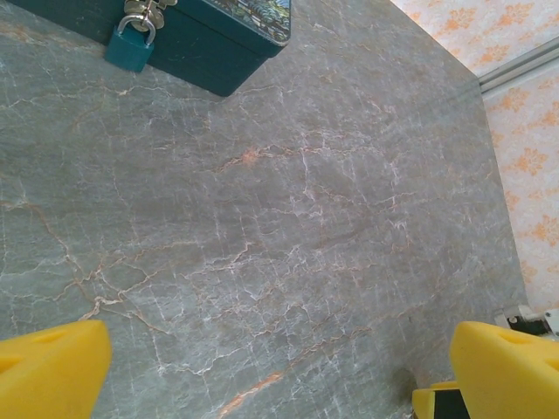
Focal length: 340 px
how far do I still have to push forward to be even with the tiny teal padlock
(in inches) Digits only. 6.7
Horizontally speaking, is the tiny teal padlock right of the tool tip? no
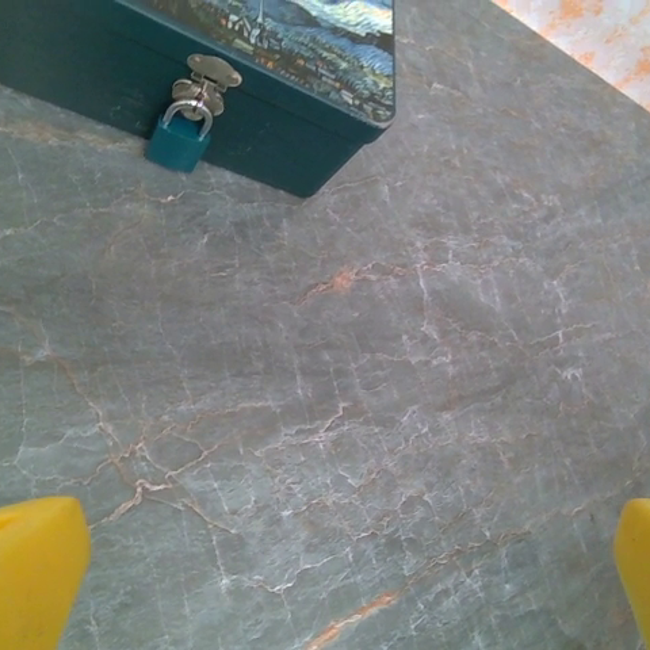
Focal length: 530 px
how far do I still have to push forward to be even with the padlock
(in inches) Digits only. 7.6
Horizontally speaking, is the padlock right of the tool tip? no
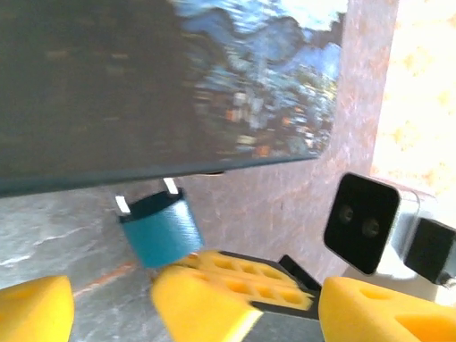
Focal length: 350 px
how far do I still have to push forward to be even with the small dark teal padlock
(in inches) Digits only. 1.1
Horizontally speaking, is the small dark teal padlock right of the tool tip? no
